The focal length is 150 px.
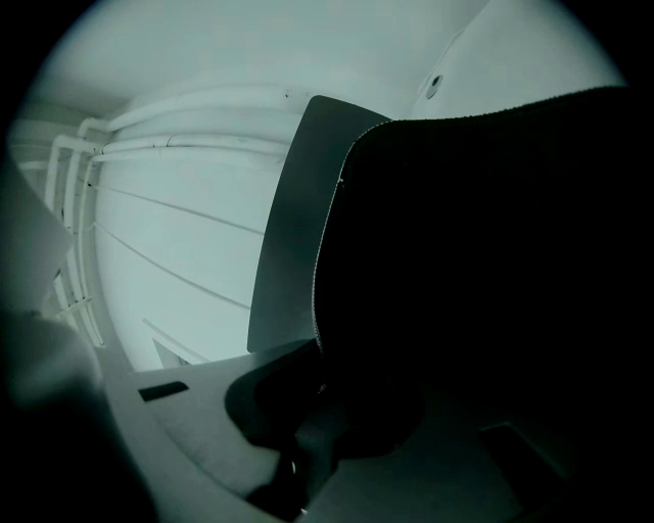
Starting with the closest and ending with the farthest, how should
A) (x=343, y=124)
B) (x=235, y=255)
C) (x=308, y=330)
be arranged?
(x=343, y=124) < (x=308, y=330) < (x=235, y=255)

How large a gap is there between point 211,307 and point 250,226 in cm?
43.4

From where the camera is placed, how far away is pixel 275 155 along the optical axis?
0.47m

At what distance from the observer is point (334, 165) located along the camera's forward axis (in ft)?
0.98

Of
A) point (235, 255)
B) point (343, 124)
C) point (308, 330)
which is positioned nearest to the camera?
point (343, 124)

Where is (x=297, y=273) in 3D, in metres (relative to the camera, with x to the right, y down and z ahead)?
(-0.068, 0.023, 0.355)

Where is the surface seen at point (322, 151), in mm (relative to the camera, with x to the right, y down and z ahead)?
(-10, -242, 291)

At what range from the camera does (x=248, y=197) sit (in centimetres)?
49.4

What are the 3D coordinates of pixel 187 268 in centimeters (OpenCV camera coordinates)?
(-64.4, 2.2, 56.7)

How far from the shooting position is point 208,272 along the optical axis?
0.56m

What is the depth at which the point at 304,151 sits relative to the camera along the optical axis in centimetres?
29.1

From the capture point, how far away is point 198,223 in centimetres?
52.3

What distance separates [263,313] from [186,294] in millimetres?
562

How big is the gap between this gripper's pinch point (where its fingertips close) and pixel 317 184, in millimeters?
300

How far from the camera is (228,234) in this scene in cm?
52.6

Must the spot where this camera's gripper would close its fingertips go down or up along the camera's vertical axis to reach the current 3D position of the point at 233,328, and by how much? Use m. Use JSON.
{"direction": "down", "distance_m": 0.244}

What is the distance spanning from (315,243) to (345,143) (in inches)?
9.26

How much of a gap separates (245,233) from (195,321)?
0.56 m

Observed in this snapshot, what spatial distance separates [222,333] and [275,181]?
71.5cm

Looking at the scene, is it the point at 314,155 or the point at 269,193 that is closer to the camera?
the point at 314,155

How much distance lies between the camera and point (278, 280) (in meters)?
0.36

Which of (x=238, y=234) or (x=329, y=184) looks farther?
(x=238, y=234)

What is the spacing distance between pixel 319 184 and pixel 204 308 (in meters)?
0.74

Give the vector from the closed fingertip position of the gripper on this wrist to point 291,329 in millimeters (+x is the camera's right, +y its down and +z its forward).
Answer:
(-88, 125, 284)

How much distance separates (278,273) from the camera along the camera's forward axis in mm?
355

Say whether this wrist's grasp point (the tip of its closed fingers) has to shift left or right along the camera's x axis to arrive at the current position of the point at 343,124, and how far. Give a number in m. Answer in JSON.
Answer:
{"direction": "right", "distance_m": 0.045}

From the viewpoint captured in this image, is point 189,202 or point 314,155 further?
point 189,202
